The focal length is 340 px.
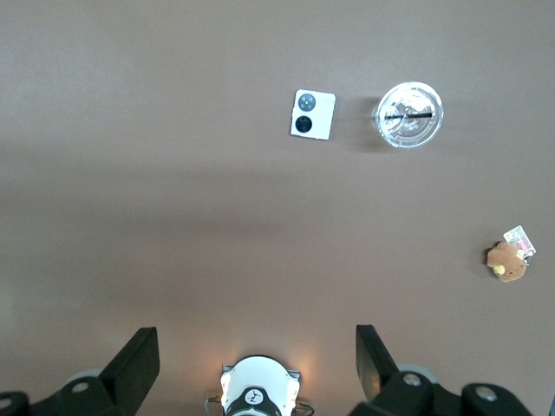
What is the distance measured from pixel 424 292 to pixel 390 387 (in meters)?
0.682

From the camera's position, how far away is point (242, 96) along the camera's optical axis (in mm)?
641

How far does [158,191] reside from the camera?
0.703 meters

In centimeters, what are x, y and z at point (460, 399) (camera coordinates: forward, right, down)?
(10.1, 5.5, 5.8)

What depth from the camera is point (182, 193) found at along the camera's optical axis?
0.700 metres

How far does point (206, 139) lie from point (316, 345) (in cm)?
51.6

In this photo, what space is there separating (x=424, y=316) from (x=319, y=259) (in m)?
0.265

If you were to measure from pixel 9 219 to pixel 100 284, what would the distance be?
0.247 metres

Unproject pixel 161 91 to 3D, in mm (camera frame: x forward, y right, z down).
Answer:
(651, -230, -230)

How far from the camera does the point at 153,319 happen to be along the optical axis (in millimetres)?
785

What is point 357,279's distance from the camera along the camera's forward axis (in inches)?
28.27

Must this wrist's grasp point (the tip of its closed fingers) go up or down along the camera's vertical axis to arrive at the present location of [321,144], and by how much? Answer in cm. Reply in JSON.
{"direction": "up", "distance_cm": 18.6}

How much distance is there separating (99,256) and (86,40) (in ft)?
1.468

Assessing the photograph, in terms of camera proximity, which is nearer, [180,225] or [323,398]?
[180,225]

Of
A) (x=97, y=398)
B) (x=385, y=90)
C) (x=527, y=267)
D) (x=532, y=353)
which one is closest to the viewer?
(x=97, y=398)

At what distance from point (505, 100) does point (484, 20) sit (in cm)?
14.3

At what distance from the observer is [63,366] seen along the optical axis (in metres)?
0.842

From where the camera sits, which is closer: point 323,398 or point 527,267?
point 527,267

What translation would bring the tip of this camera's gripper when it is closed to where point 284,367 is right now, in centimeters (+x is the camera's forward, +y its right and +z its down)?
(62.7, 2.3, 31.6)

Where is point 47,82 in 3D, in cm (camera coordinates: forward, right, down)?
(66.3, -46.4, -25.3)

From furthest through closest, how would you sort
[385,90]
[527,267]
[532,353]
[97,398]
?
[532,353]
[527,267]
[385,90]
[97,398]

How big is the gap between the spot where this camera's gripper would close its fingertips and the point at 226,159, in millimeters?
544

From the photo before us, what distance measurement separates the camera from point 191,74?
63.8cm

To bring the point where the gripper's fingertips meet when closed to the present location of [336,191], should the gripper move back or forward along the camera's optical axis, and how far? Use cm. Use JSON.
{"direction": "forward", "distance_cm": 51.0}

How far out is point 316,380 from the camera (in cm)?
79.3

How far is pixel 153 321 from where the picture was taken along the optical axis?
78.7 cm

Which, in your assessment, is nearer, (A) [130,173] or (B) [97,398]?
(B) [97,398]
